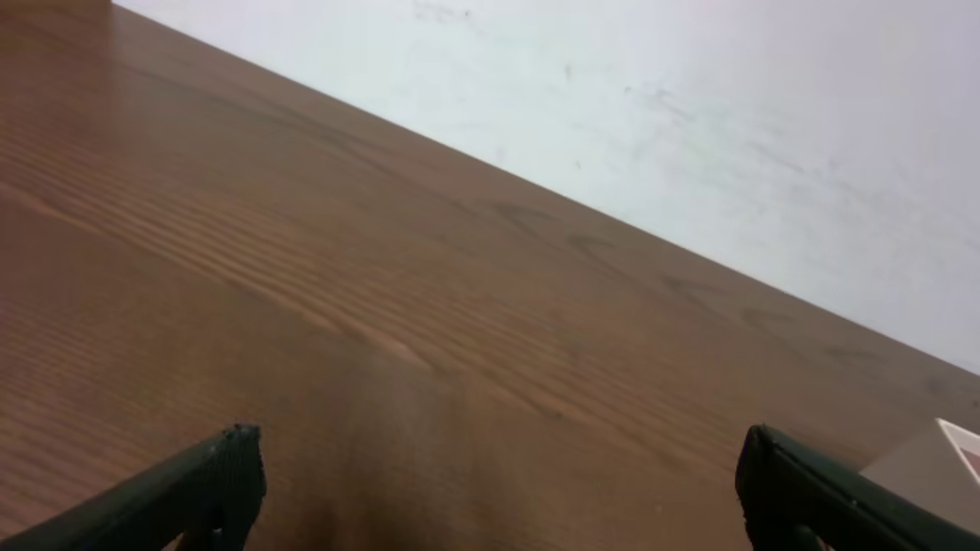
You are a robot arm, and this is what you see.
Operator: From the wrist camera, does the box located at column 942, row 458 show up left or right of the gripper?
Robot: Right
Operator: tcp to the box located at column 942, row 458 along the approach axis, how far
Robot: 0.132 meters
